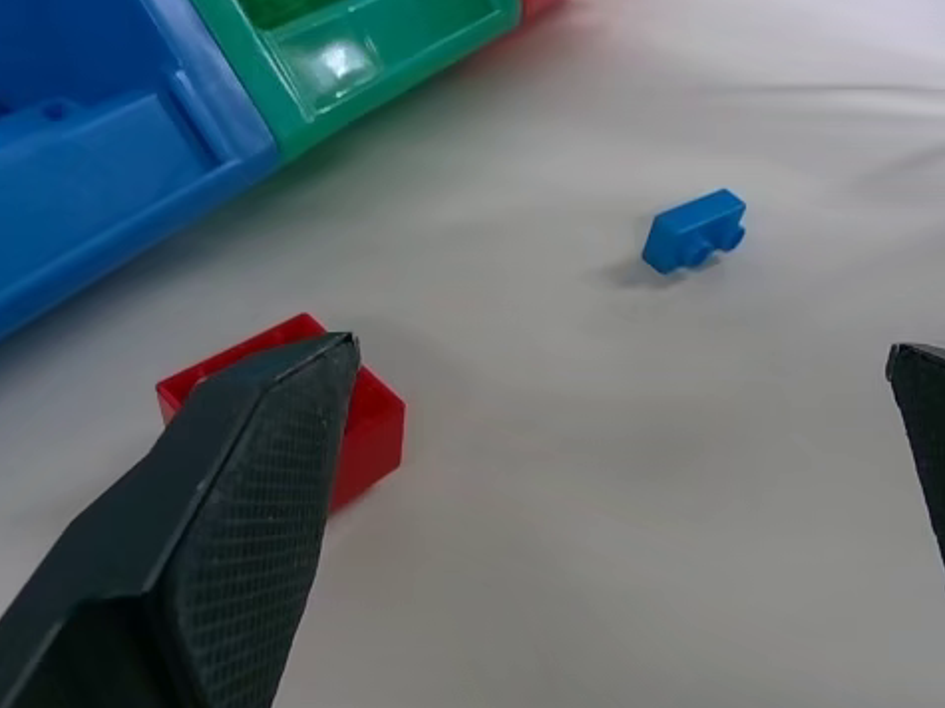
Q1. Should I tell a person facing the camera to turn to their right from the blue block near (695, 229) to find the red block near (371, 432)?
A1. yes

Q2. After swapping the positions of the blue block near (695, 229) and the red block near (371, 432) in an editor, which side of the red block near (371, 432) is the blue block near (695, 229) on, left or right?
A2. left

Q3. Moving straight at a fixed speed, which of the blue block near (695, 229) or the red block near (371, 432) would take the camera more seconds to touch?
A3. the blue block

Q4. If someone wrongly assumed the blue block near (695, 229) and the red block near (371, 432) were equally far from the camera, would they overestimate or underestimate how big the blue block near (695, 229) is compared with the red block near (371, 432)?
A4. underestimate

